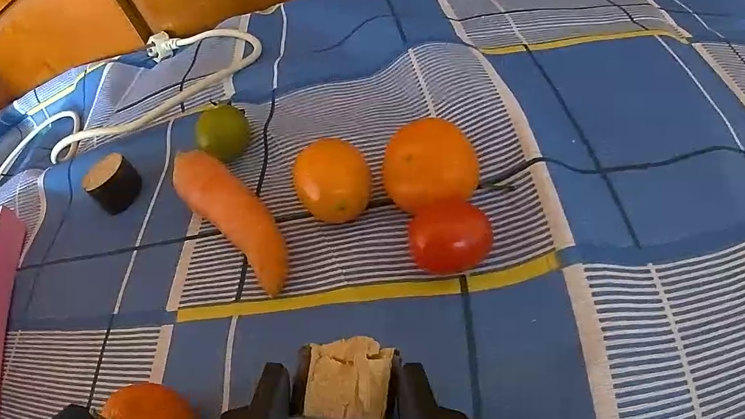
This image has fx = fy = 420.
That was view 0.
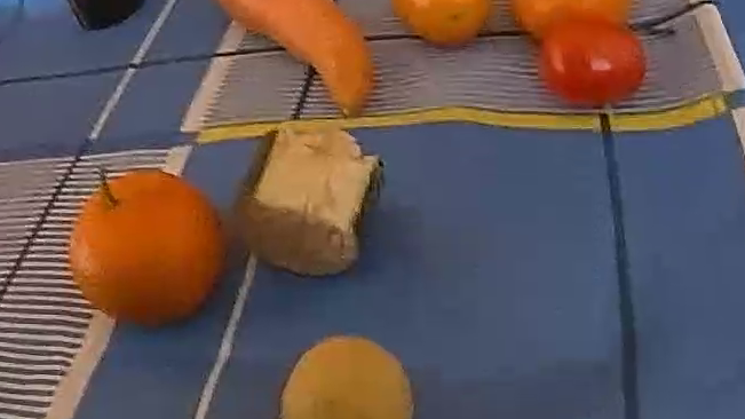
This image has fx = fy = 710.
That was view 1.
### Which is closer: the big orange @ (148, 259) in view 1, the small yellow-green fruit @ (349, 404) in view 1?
The small yellow-green fruit

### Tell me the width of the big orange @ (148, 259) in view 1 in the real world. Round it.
4cm

